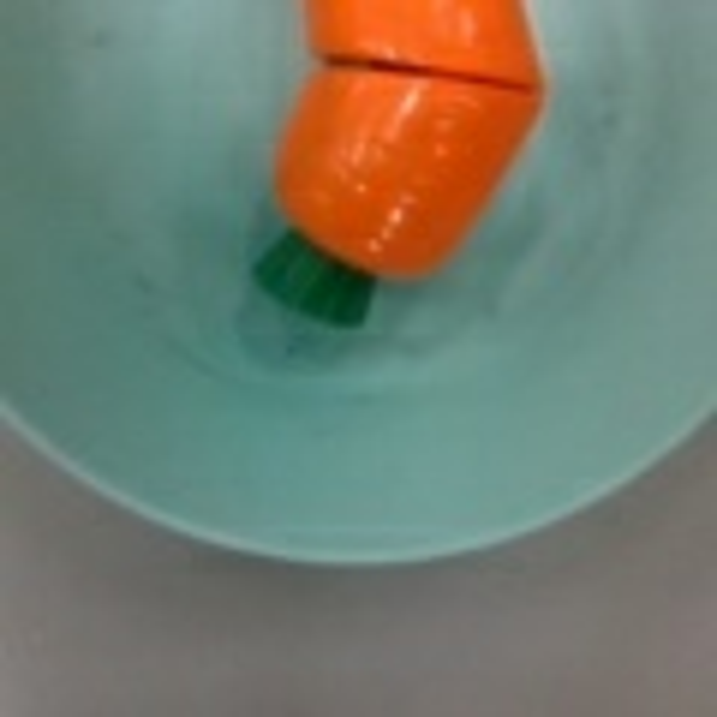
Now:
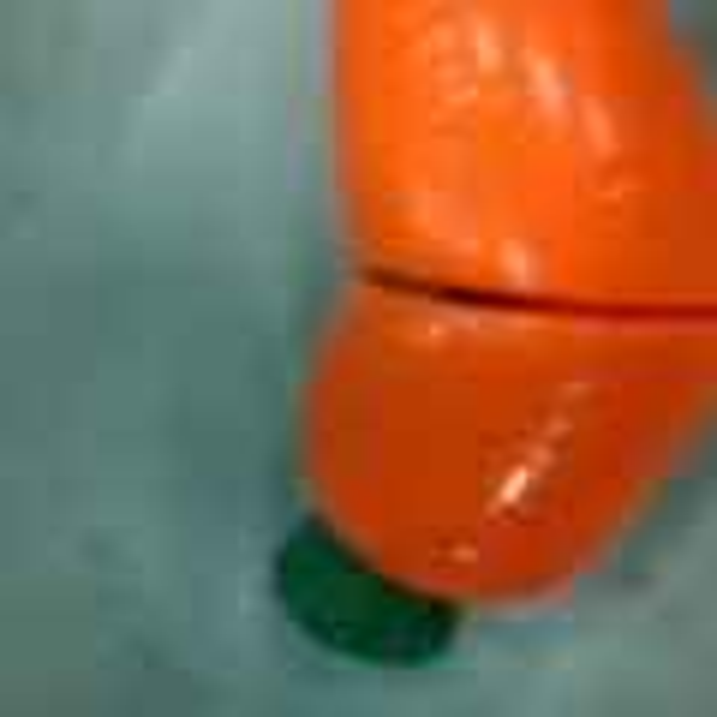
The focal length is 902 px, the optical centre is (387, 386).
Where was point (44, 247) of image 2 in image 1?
[110, 89]
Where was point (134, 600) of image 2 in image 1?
[182, 328]
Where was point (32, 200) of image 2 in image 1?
[100, 56]
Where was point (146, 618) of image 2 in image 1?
[191, 339]
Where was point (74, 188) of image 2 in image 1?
[128, 48]
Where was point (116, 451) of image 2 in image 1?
[165, 229]
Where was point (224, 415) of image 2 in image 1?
[236, 204]
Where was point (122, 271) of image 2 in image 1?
[163, 106]
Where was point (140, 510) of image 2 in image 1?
[183, 269]
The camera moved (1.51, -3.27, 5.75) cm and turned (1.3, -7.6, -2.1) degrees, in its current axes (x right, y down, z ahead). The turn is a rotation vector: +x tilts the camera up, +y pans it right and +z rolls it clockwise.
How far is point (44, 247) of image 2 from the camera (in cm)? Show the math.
Same point in image 1: (110, 89)
Lens distortion: small
Without the rotation = (110, 89) rotated by (-1.3, 7.6, 2.1) degrees = (248, 113)
Shift in x = 248 - 44 = 204 px
Pixels from centre = 248 - 387 = -139 px
Depth = (focal length · move right - pixels from centre · move ahead) / shift = (902 · 1.51 - (-139) · 5.75) / 204 = (1362.02 - (-799.25)) / 204 = 2161.27 / 204 = 10.6 cm
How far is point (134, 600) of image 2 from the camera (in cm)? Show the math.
Same point in image 1: (182, 328)
Lens distortion: small
Without the rotation = (182, 328) rotated by (-1.3, 7.6, 2.1) degrees = (307, 344)
Shift in y = 344 - 600 = -256 px
Pixels from centre = 344 - 386 = -42 px
Depth = (focal length · move down - pixels from centre · move ahead) / shift = (902 · (-3.27) - (-42) · 5.75) / (-256) = (-2949.54 - (-241.5)) / (-256) = -2708.04 / (-256) = 10.6 cm
